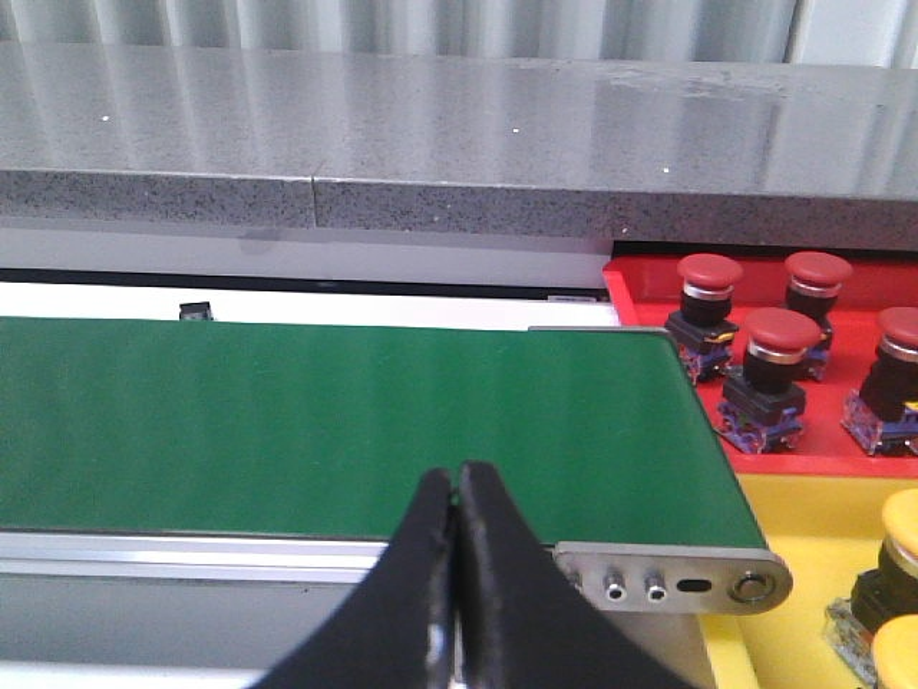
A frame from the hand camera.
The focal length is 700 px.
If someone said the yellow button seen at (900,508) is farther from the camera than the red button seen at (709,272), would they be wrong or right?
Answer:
wrong
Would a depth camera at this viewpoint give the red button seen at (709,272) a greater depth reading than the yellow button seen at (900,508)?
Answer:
yes
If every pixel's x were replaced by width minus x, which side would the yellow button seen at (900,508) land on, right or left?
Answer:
left
